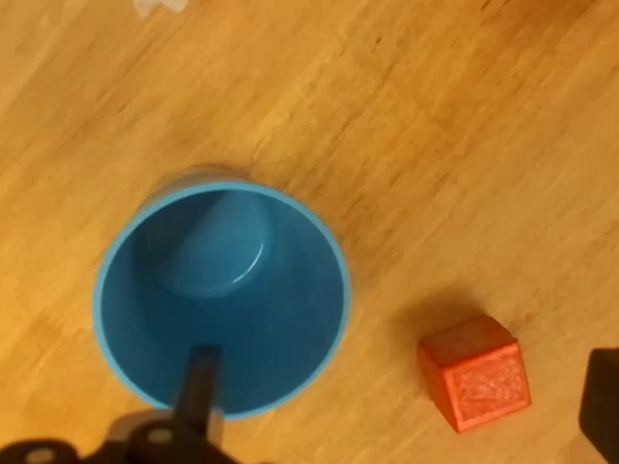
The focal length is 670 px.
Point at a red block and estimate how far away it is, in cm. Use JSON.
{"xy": [469, 356], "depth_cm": 29.2}
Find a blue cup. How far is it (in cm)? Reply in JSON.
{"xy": [224, 274], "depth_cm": 28.5}
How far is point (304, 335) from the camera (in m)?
0.230
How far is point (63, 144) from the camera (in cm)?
25.9
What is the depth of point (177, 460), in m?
0.108
